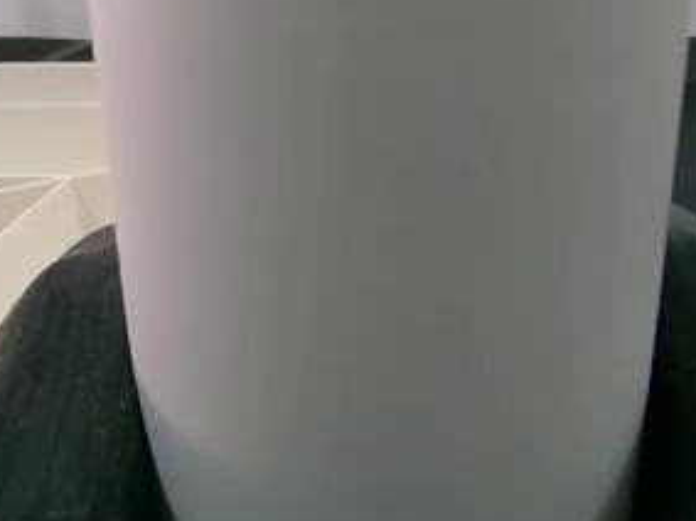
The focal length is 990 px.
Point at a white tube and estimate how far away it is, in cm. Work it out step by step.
Position in the image: (416, 414)
Endpoints: (114, 157), (670, 157)
Size in the image = 670 - 114 = 556 px
True size: about 3.3 cm
Distance from the camera = focal length * true size / size in the image = 990 * 3.3 / 556 = 5.9 cm
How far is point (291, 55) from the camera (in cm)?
5.3
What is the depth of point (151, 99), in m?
0.06
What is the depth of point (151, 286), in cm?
6.0
